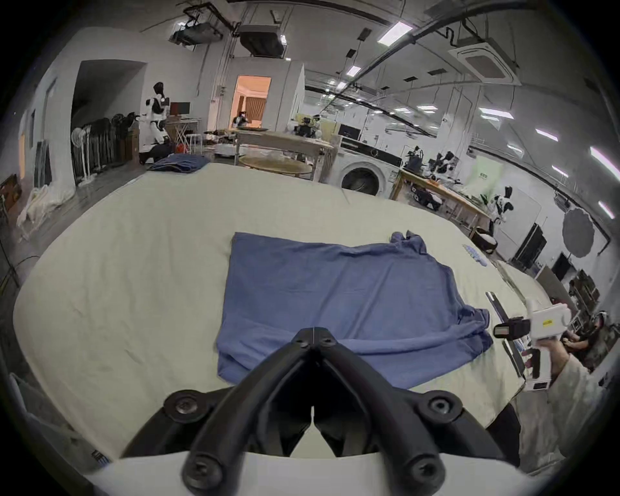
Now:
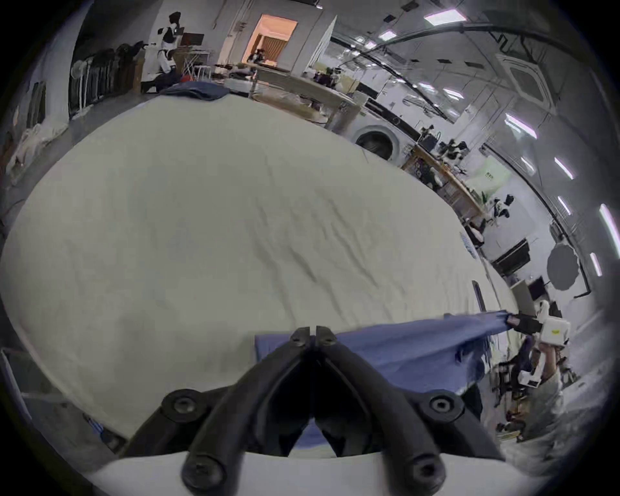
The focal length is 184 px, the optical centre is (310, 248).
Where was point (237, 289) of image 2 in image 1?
[197, 351]
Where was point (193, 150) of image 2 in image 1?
[169, 225]
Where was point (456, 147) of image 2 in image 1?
[444, 159]
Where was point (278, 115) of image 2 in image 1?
[255, 176]
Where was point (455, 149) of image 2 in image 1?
[443, 162]
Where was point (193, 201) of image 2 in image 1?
[165, 273]
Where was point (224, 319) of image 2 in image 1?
[185, 377]
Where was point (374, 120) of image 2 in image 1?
[353, 158]
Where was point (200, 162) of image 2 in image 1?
[174, 236]
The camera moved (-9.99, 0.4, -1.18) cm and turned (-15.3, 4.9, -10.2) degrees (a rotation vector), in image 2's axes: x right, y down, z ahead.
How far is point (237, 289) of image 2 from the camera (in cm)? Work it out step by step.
Match in image 1: (197, 351)
Lens distortion: too large to triangulate
Depth ~ 22.6 cm
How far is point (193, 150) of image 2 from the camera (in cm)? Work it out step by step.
Match in image 1: (169, 225)
Lens distortion: too large to triangulate
Depth ~ 32.1 cm
